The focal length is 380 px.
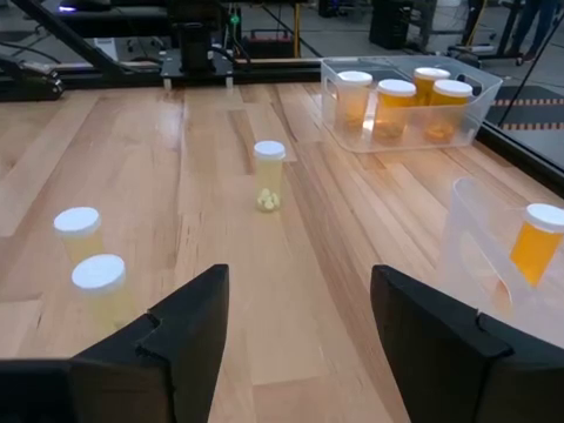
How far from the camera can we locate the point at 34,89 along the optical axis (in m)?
0.574

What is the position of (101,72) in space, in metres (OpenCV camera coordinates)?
(-0.312, -0.241, 0.643)

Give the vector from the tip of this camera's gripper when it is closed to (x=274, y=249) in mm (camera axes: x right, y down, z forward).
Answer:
(-14, 13, 209)

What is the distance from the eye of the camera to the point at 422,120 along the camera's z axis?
0.466 m

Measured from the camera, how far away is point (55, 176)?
1.312ft

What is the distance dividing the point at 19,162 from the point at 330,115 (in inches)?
15.47

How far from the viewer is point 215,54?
0.722 meters

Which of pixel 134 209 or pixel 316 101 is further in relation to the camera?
pixel 316 101

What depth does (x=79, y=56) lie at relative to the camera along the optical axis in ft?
2.107

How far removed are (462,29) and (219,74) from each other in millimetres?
5111

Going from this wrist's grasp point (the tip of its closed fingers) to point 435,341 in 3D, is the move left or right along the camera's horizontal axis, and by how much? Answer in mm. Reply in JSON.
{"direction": "right", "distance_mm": 23}

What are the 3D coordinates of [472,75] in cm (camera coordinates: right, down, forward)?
(25.3, -18.0, 50.6)

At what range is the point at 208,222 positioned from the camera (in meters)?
0.345

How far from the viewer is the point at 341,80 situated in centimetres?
48.1

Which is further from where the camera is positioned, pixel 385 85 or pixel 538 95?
pixel 538 95

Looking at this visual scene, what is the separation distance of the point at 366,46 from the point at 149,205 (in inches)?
190.39

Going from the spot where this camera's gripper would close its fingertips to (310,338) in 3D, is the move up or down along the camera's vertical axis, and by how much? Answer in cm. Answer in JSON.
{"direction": "down", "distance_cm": 6.4}

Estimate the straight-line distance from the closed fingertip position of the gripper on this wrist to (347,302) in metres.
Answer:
0.176

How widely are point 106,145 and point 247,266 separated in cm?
28.2

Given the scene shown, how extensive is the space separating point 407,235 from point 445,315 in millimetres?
278

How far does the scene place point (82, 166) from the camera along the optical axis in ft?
1.383

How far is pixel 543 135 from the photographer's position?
2.817 m

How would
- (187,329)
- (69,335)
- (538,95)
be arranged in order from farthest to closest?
(538,95) → (69,335) → (187,329)

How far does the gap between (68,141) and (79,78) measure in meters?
0.222

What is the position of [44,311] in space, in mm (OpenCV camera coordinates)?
(-163, 69, 253)

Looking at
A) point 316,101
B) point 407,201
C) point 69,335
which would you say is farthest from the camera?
point 316,101

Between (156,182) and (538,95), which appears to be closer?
(156,182)
